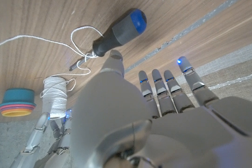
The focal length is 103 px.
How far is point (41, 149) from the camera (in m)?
0.68
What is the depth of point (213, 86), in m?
0.40
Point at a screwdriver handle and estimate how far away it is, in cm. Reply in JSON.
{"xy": [121, 32], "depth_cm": 16.5}
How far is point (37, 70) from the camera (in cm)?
25.0
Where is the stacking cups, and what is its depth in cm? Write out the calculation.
Position in the image: (17, 101)
Edges: (17, 88), (17, 116)
Apparent size = 116 - 88 = 28 px
Actual size: about 8.0 cm
Distance = focal length * actual size / apparent size = 103 * 8.0 / 28 = 29.4 cm
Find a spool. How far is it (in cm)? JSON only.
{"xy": [55, 95], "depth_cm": 27.3}
